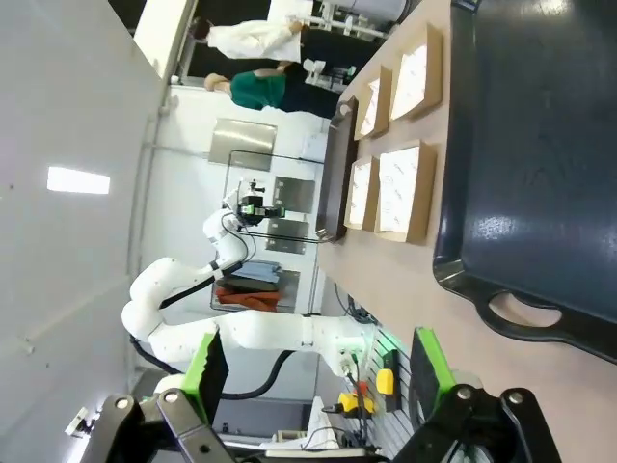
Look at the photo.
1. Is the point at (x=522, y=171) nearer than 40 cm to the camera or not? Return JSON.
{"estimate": true}
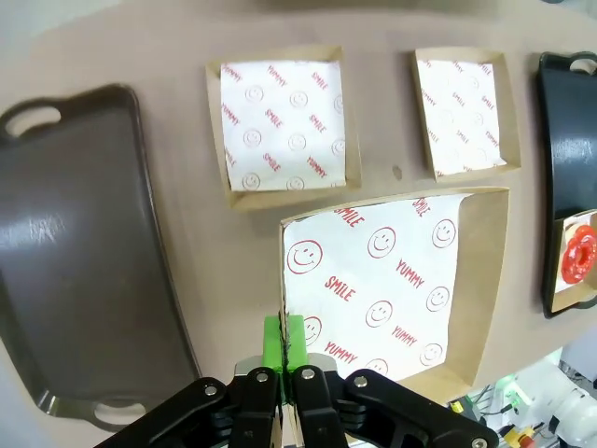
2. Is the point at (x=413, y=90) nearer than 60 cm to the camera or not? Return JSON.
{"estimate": true}
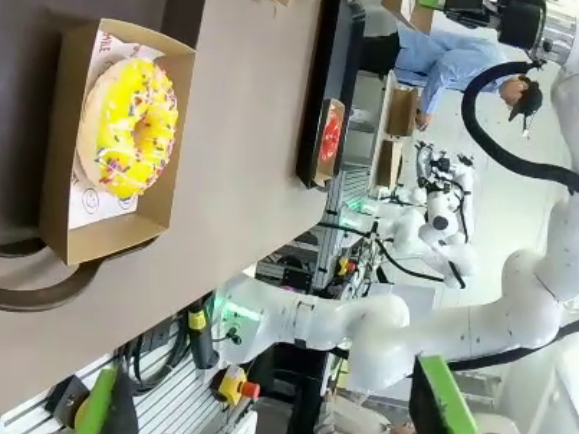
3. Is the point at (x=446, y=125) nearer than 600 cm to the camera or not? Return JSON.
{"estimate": true}
